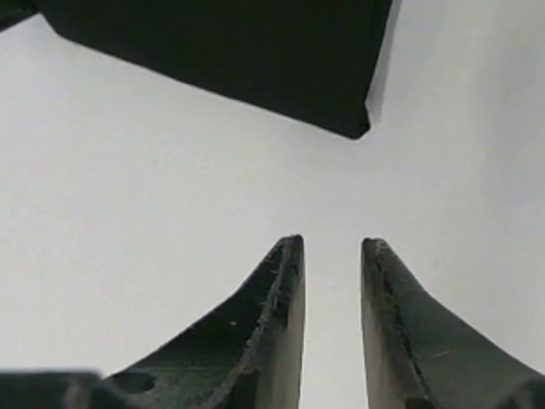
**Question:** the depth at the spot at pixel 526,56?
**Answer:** Depth: 24.0 cm.

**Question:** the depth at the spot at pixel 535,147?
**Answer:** Depth: 24.9 cm.

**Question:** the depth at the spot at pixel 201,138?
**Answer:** Depth: 31.5 cm.

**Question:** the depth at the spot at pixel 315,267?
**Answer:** Depth: 31.0 cm.

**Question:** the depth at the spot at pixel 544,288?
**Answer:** Depth: 26.5 cm.

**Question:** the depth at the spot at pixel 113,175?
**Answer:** Depth: 34.5 cm.

